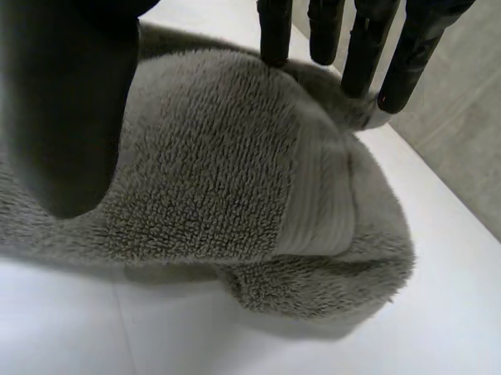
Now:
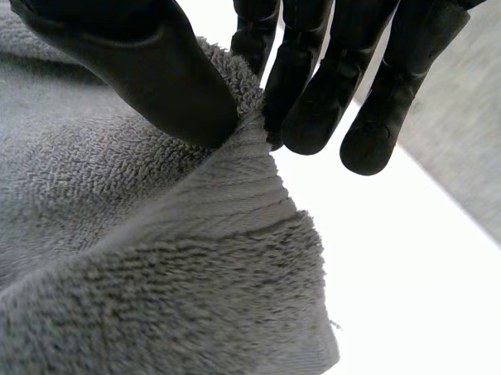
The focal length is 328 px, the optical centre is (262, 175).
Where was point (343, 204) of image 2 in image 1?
[467, 355]
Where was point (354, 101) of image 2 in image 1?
[461, 201]
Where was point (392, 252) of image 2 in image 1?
out of view
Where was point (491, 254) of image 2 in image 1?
out of view
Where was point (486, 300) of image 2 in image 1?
out of view
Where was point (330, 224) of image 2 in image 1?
out of view
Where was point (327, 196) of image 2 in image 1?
[444, 337]
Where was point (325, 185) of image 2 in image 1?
[439, 317]
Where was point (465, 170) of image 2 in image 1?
out of view
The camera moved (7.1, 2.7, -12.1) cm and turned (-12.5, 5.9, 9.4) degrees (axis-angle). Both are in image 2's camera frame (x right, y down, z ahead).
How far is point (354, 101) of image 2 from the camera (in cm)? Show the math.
Same point in image 1: (461, 201)
Lens distortion: small
Without the rotation = (461, 201) rotated by (12.5, -5.9, -9.4) degrees = (416, 101)
Shift in x = 416 - 354 = 62 px
Pixels from centre = 416 - 262 = 154 px
Depth = (focal length · move right - pixels from centre · move ahead) / shift = (328 · 7.1 - 154 · (-12.1)) / 62 = (2328.8 - (-1863.4)) / 62 = 4192.2 / 62 = 67.6 cm
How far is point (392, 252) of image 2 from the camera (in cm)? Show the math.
Same point in image 1: out of view, so can't triangulate
Estimated depth ≈ 48.9 cm
